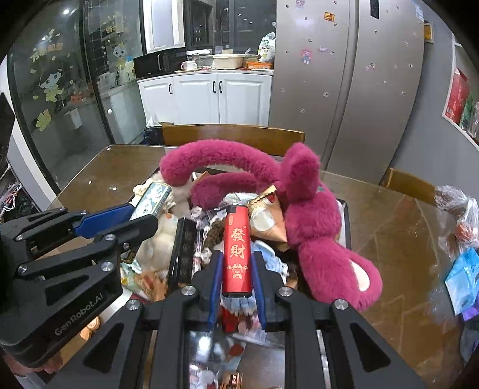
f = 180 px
With x set to the red lighter's center column, would img[:, x:] contain the pink plush toy's center?
[A] yes
[B] no

[A]

In which direction, rightward or leftward from the camera, would a sideways sweep of the red lighter bring it into contact with the pink plush toy?
[A] rightward
[B] leftward

[A]

